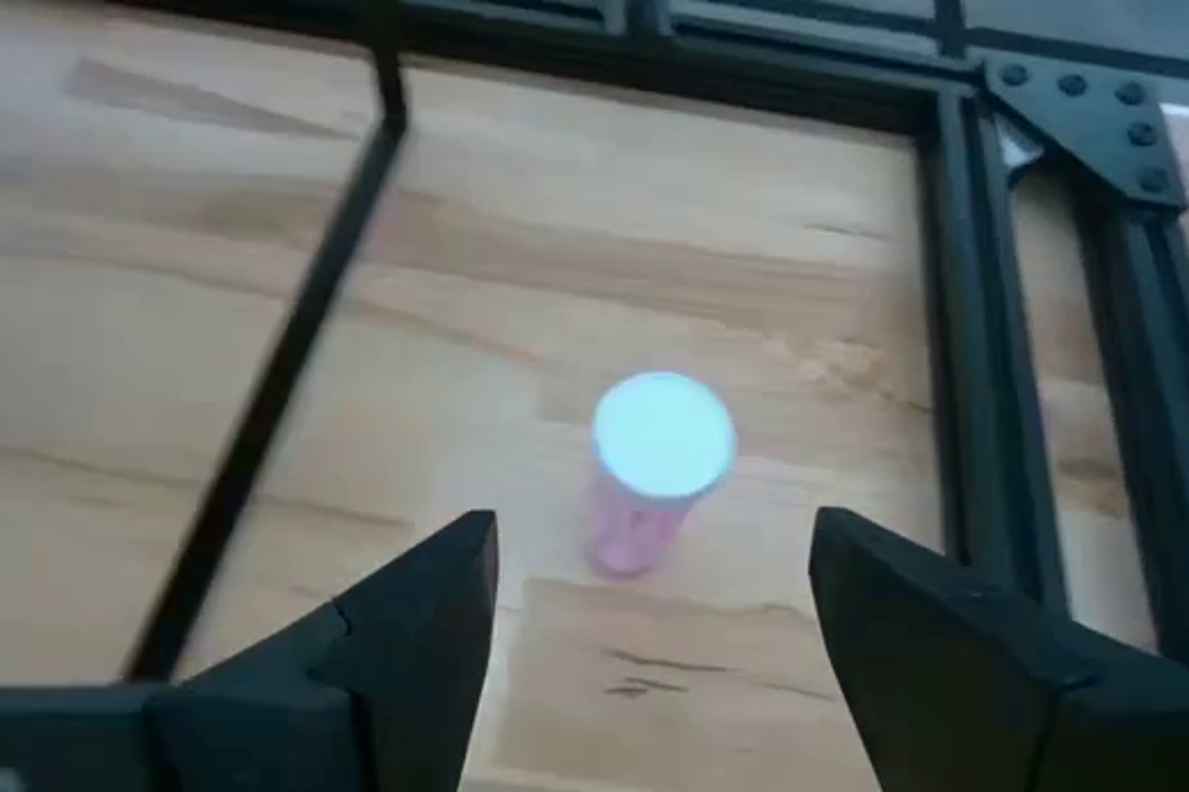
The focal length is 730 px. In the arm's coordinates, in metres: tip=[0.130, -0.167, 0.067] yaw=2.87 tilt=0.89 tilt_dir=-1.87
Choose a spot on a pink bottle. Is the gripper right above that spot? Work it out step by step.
Pink bottle: at (649, 466)
Where the gripper would land: (619, 650)
Gap right in the image ≈ 0.001 m
Gap up in the image ≈ 0.020 m
Image right, in the arm's axes = (cos(yaw), sin(yaw)) = (cos(2.87), sin(2.87)) = (-0.963, 0.268)
Image up, in the arm's axes = (-sin(yaw), cos(yaw)) = (-0.268, -0.963)
Move = gap right · image right + gap up · image up = 0.001 · (-0.963, 0.268) + 0.020 · (-0.268, -0.963) = (-0.006, -0.019) m
New position = tip + move = (0.130, -0.167) + (-0.006, -0.019) = (0.124, -0.186) m
Length of the move = √((-0.006)² + (-0.019)²) = 0.01992 m
Lined up (within 0.02 m)? 0.01992 < 0.02, so yes
